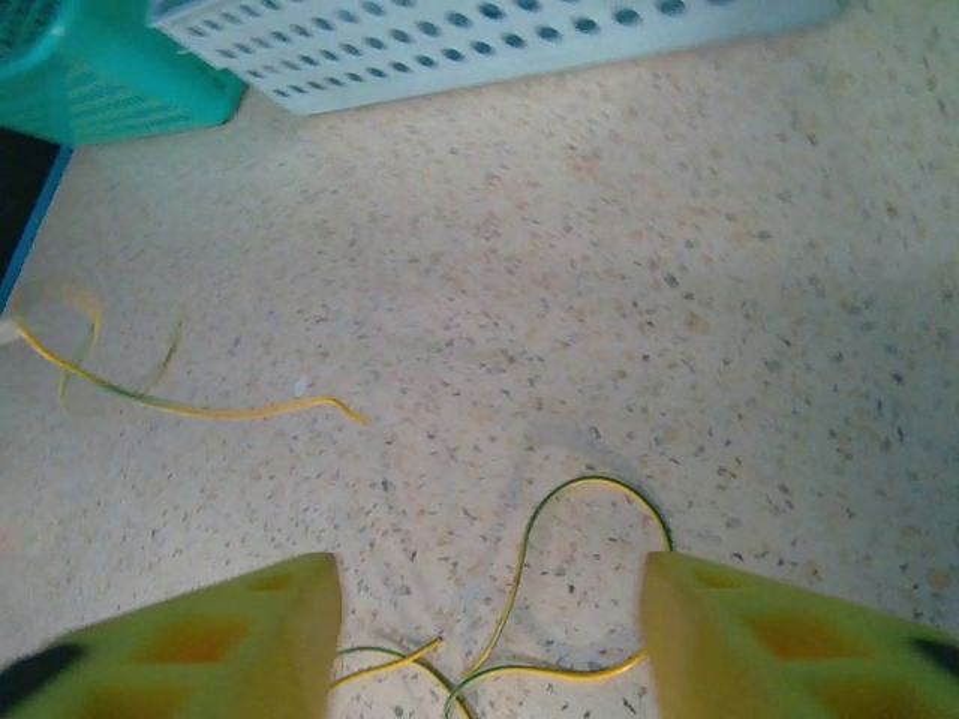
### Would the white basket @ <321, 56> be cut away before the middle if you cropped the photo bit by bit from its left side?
Yes

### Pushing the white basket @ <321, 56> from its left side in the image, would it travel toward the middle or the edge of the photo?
The middle

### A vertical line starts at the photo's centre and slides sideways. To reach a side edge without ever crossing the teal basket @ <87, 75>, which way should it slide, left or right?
Right

